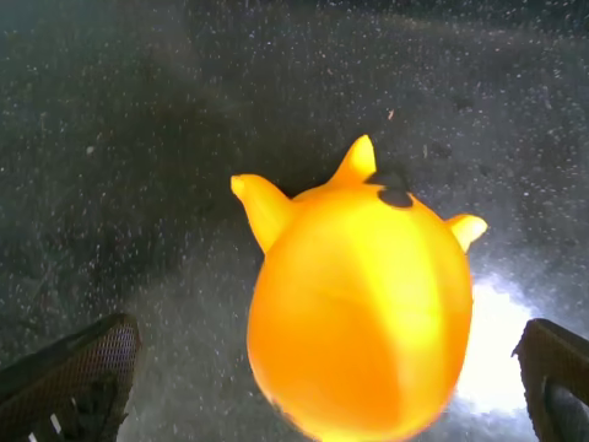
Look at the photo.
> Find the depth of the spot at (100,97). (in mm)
Roughly 215 millimeters.
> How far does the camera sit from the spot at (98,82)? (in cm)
Roughly 21.4 centimeters.
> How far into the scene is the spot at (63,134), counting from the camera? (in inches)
Roughly 8.6 inches.
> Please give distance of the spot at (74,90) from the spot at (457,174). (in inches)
Roughly 8.2 inches.
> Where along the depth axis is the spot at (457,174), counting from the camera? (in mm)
Roughly 205 millimeters.
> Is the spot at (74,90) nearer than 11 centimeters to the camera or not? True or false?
False.
